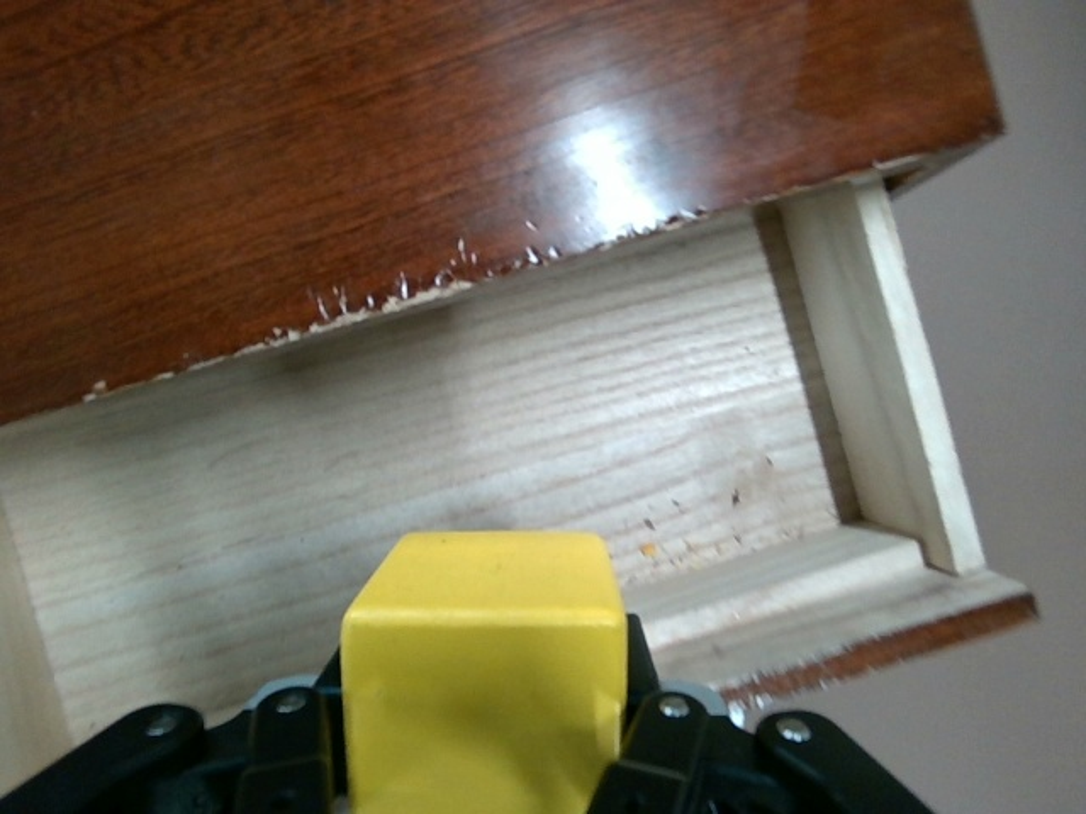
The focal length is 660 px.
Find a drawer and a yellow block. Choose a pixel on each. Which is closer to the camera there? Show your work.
Drawer: at (706, 394), depth ~ 24.6 cm
Yellow block: at (484, 652), depth ~ 10.9 cm
Comparison: 10.9 < 24.6
Answer: yellow block
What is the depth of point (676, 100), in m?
0.159
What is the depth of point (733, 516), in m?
0.247
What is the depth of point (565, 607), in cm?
11.3
